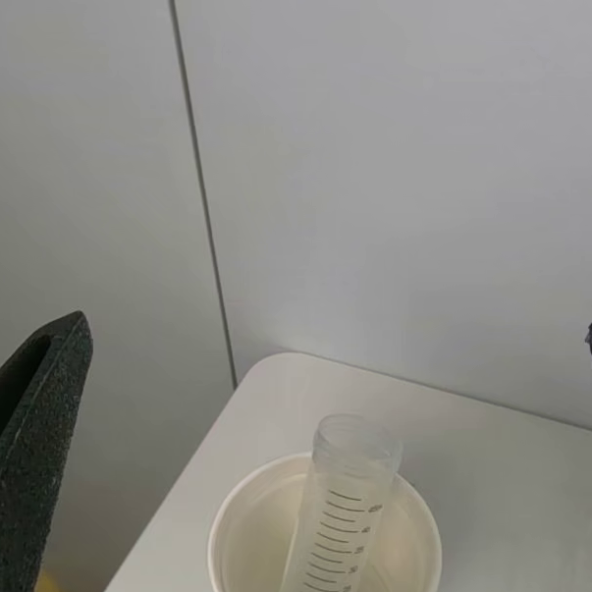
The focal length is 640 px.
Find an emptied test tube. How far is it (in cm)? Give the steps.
Pixel: (330, 521)
Opposite edges: (297, 526), (371, 544)
Size in pixels = √((371 - 297)² + (544 - 526)²) = 76 px
True size ≈ 3.0 cm
Depth = focal length · true size / size in pixels = 640 · 3.0 / 76 = 25.3 cm
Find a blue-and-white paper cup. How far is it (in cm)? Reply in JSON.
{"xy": [255, 521], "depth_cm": 24.7}
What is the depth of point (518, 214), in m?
0.290
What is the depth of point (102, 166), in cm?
37.3
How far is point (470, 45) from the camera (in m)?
0.249
